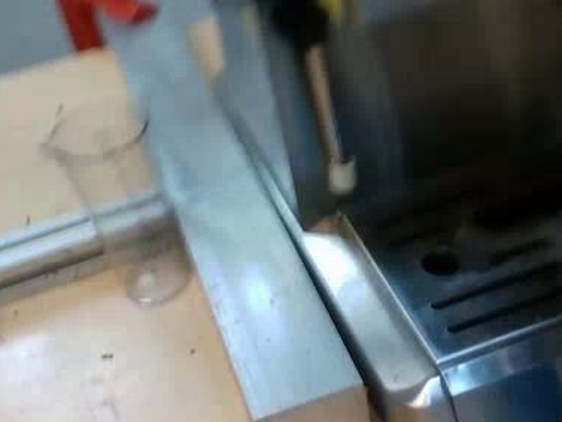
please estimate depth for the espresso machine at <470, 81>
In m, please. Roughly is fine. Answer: Approx. 0.45m.
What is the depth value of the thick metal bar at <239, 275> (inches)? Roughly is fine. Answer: Approx. 18in.
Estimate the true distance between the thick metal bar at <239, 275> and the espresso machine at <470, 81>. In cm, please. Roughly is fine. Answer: Approx. 15cm.
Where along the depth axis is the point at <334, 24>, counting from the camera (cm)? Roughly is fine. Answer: Approx. 40cm.
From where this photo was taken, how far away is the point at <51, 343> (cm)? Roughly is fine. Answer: Approx. 51cm.
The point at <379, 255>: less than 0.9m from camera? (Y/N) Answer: Y.
